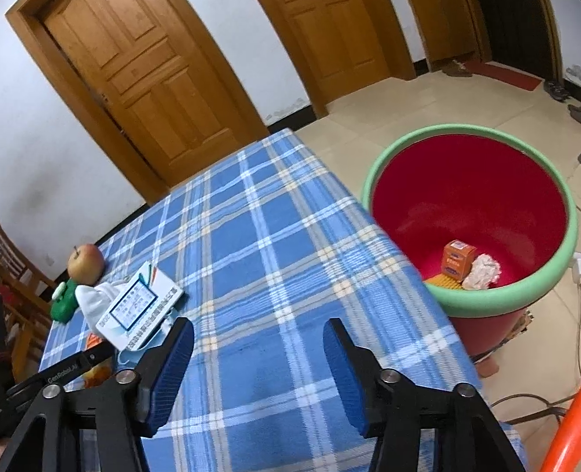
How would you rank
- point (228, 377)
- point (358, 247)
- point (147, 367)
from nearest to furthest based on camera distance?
point (147, 367) → point (228, 377) → point (358, 247)

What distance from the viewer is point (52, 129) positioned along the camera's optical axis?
1.158 metres

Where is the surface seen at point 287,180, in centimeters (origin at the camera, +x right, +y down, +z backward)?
(-0.3, -6.6, -32.2)

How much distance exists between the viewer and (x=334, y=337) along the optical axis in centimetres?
10.0

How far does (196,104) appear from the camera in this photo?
167.6cm

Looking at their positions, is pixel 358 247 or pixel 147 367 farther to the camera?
pixel 358 247

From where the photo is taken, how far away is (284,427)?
0.447ft

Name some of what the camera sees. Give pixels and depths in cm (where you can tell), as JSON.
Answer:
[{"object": "orange carton", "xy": [458, 260], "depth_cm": 37.8}, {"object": "bin", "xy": [549, 286]}]

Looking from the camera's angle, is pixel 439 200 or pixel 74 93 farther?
pixel 74 93

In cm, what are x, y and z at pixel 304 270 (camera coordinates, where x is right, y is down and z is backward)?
(1.1, 2.8, -21.9)

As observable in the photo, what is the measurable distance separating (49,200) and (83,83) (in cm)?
90.5

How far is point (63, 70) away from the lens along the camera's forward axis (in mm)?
1043

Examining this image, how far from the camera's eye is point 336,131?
1.582 meters

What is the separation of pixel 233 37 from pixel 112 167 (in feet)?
3.800

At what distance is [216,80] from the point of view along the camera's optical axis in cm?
159.6

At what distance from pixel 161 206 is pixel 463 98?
186.2 centimetres

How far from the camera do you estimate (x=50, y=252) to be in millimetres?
1619

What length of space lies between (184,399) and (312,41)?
215.0 cm
